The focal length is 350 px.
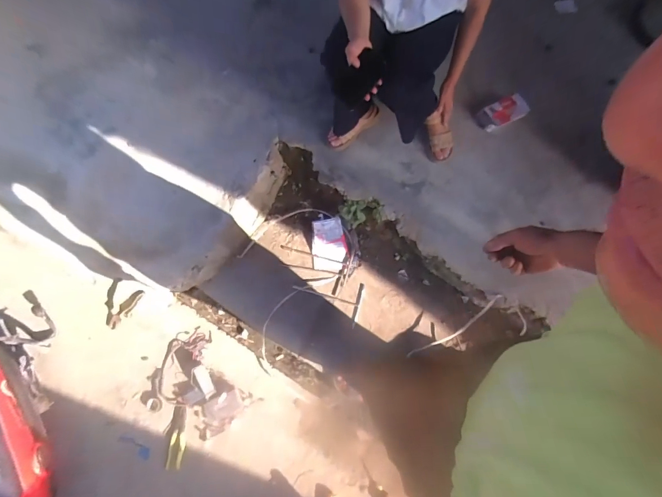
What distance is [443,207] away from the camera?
1350 millimetres

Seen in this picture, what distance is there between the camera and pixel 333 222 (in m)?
1.538

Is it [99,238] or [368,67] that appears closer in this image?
[368,67]

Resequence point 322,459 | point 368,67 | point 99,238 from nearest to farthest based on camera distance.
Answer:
point 368,67, point 322,459, point 99,238

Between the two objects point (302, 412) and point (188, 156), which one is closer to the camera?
point (302, 412)

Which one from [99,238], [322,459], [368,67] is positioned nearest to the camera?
[368,67]

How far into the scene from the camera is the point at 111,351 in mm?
1341

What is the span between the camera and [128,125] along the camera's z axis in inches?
60.23

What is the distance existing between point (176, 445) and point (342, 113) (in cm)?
130.6

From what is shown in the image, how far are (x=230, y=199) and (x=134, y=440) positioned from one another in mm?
955

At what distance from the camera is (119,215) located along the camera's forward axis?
1.442 metres

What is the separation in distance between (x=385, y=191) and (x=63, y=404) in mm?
1436

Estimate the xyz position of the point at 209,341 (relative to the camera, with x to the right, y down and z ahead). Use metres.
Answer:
(-0.476, 0.362, 1.377)

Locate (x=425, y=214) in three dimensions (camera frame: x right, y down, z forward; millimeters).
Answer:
(364, -131, 1360)

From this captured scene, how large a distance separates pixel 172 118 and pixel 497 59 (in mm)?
1439

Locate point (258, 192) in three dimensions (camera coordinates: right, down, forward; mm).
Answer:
(-295, -229, 1446)

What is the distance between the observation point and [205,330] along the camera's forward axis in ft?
4.605

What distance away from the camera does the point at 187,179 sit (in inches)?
56.91

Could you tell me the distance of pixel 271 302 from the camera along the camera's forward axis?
1522 millimetres

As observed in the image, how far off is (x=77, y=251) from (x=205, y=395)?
816 millimetres

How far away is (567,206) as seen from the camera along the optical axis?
135.3 centimetres

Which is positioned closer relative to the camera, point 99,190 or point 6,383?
point 6,383

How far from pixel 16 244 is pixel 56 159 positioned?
1.397ft
